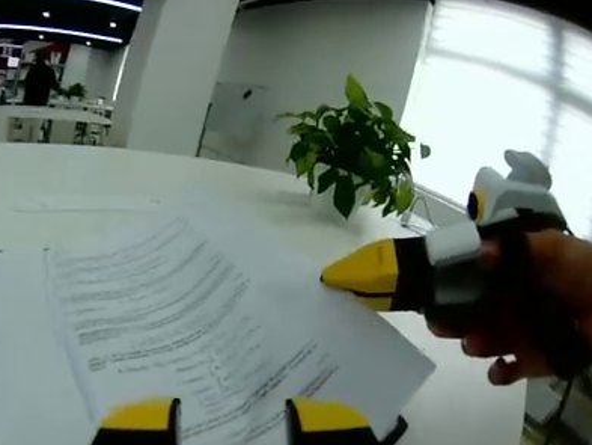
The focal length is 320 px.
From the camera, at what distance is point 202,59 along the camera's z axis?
2561 mm

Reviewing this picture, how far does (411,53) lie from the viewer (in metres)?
2.263

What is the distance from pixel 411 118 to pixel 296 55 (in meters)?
1.409

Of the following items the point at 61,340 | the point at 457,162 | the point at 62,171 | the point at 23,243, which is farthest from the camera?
the point at 457,162

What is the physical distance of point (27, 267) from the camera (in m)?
0.198

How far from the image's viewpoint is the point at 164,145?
2.653m

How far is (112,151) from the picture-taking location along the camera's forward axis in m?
0.836

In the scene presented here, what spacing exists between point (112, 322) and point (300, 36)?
3.432 metres

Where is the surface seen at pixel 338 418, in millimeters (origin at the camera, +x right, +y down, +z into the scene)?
(15, 59, 83)

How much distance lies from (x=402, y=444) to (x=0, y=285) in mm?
333

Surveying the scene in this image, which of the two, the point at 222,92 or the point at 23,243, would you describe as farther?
the point at 222,92

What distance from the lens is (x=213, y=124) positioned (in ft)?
11.365

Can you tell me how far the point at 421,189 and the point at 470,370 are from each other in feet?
6.911

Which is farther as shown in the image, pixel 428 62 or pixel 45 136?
pixel 45 136

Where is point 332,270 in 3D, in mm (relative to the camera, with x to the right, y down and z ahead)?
(22, 29, 191)

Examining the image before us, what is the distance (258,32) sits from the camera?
3.303 metres

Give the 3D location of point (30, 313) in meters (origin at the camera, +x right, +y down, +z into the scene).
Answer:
(-0.182, 0.060, 0.156)

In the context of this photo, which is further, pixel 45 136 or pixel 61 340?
pixel 45 136

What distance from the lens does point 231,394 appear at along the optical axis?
168 mm

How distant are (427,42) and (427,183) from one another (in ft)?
3.927

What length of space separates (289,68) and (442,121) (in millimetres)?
1618

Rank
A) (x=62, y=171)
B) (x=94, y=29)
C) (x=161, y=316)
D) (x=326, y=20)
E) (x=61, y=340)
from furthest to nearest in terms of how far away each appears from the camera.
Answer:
1. (x=94, y=29)
2. (x=326, y=20)
3. (x=62, y=171)
4. (x=161, y=316)
5. (x=61, y=340)

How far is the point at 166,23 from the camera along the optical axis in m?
2.157
